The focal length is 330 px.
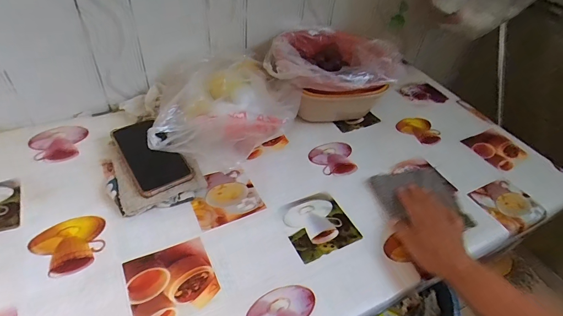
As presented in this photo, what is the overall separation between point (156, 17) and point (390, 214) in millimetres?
585

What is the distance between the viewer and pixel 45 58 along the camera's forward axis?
1.740 feet

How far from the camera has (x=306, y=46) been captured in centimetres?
70.8

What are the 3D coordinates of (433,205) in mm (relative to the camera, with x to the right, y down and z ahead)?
(230, 72, 500)

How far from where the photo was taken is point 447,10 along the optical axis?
69.6 centimetres

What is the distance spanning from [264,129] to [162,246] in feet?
0.681

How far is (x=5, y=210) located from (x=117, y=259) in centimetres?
18.5

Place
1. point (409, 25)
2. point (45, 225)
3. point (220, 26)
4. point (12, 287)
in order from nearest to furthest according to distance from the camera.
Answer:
point (12, 287) → point (45, 225) → point (220, 26) → point (409, 25)

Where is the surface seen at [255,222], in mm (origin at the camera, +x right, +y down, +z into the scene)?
(-37, 93, 478)

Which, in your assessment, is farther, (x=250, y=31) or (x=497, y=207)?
(x=250, y=31)

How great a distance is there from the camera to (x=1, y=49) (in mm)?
496

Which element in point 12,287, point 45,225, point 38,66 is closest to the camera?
point 12,287

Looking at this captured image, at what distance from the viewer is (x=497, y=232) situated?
21.12 inches

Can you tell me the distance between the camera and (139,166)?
1.832 ft

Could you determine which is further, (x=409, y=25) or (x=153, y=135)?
(x=409, y=25)

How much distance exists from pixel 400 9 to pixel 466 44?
164 millimetres

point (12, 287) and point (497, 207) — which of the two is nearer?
point (12, 287)

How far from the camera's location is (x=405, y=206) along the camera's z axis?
500mm

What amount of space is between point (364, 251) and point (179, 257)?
24.8cm

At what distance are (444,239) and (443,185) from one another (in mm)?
165

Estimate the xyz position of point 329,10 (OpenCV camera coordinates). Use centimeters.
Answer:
(10.4, -31.9, 71.6)

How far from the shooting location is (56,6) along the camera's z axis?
19.43 inches

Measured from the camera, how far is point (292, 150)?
605 millimetres
